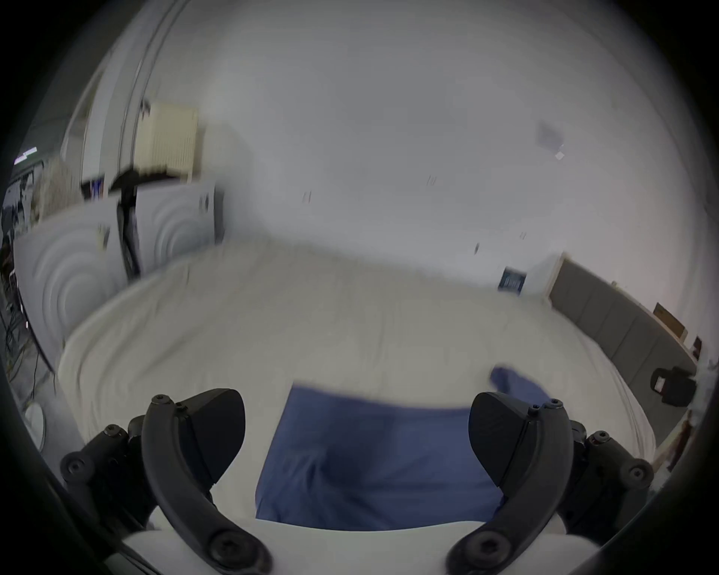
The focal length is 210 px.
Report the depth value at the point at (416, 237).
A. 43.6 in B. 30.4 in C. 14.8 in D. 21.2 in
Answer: A
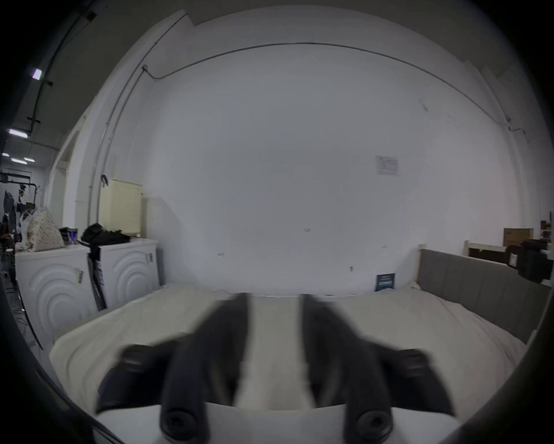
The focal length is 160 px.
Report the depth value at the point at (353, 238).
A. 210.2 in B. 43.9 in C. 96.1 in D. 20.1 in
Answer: B
